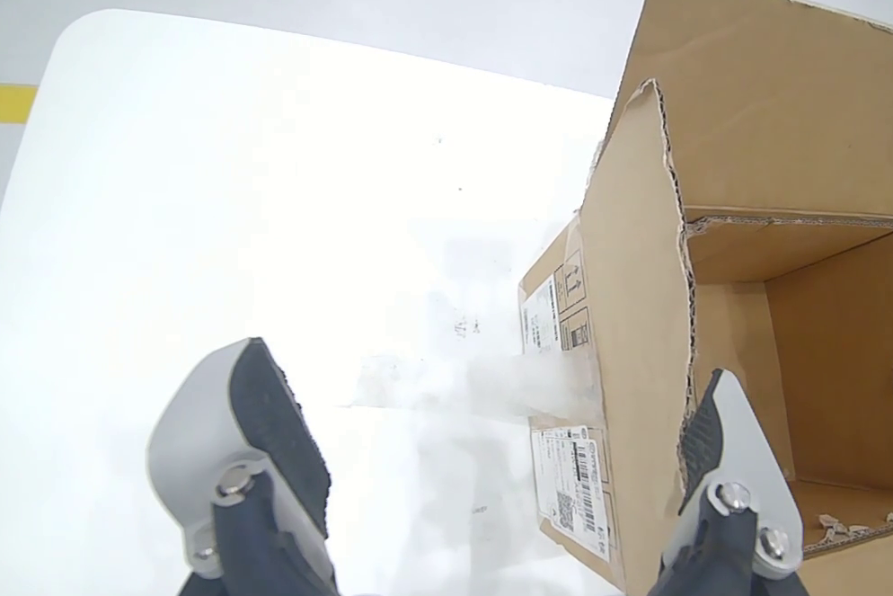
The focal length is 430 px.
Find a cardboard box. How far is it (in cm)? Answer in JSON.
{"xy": [781, 142], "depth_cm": 25.9}
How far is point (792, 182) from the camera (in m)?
0.28
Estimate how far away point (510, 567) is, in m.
0.38
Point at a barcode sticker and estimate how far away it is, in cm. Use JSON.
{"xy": [569, 482], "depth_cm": 29.3}
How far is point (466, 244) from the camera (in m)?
0.42
